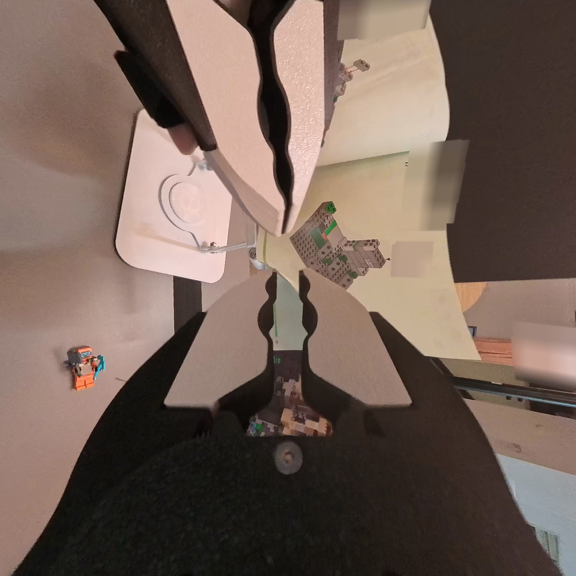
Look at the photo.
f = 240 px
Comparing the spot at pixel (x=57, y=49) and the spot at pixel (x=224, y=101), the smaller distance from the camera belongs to the spot at pixel (x=224, y=101).
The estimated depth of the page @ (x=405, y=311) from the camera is 23.8 cm.
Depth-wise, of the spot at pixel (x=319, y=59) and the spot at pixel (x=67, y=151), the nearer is the spot at pixel (x=319, y=59).
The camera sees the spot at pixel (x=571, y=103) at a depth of 21.0 cm.
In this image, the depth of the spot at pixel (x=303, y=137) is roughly 11.3 cm.
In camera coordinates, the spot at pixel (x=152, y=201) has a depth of 33.3 cm.
